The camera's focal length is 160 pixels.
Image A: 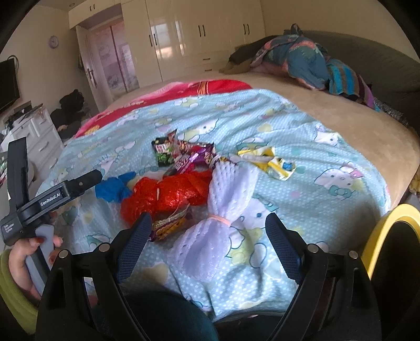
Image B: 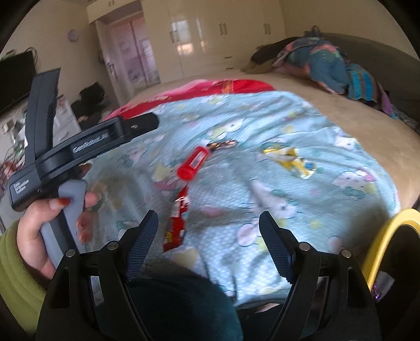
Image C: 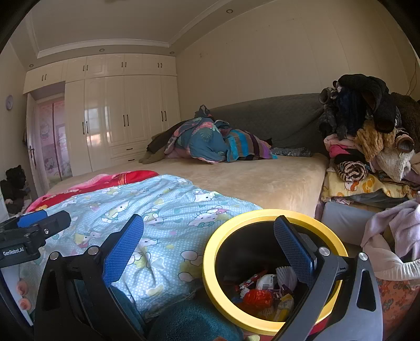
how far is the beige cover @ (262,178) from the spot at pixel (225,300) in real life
approx. 0.669 metres
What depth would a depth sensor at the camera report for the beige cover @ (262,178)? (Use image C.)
approx. 0.768 metres
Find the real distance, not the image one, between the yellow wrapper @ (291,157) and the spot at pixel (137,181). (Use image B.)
approx. 0.301 metres
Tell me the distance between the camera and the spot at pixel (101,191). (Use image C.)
approx. 0.651 metres
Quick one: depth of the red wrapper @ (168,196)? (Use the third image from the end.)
approx. 0.199 metres
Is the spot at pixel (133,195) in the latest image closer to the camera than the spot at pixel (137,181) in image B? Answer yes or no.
no
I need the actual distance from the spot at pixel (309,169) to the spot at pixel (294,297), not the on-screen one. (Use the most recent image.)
approx. 0.762 metres
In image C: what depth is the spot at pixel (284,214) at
approx. 0.327 metres
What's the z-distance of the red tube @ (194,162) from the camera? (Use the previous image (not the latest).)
approx. 0.300 metres
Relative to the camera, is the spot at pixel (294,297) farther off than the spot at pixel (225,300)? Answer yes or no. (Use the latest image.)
yes
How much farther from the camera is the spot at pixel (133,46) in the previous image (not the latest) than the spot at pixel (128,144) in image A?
2.000 metres
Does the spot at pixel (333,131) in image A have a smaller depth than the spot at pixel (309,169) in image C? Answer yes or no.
yes
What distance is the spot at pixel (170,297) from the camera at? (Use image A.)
approx. 0.140 metres
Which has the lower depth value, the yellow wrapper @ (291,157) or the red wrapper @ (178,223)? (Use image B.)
the red wrapper
